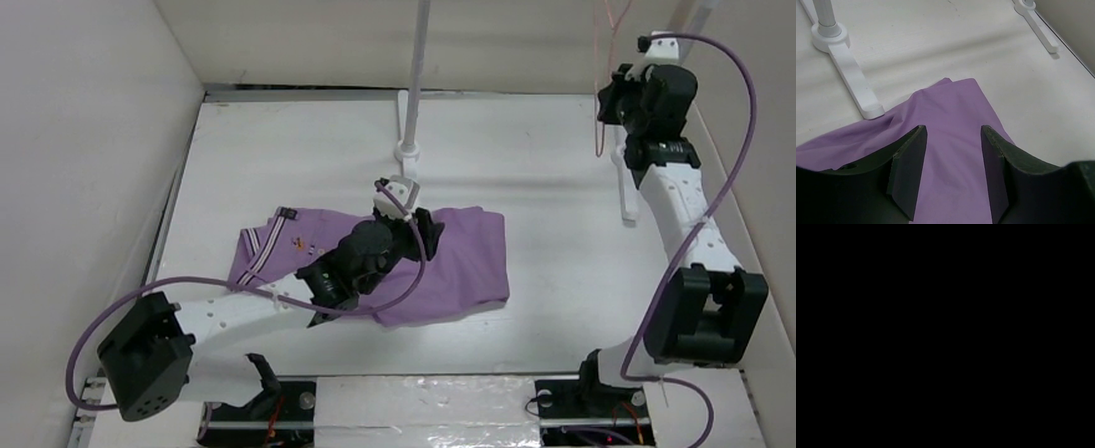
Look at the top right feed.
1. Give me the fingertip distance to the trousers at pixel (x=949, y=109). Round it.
About 20 cm
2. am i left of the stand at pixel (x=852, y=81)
No
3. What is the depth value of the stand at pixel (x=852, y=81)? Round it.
About 32 cm
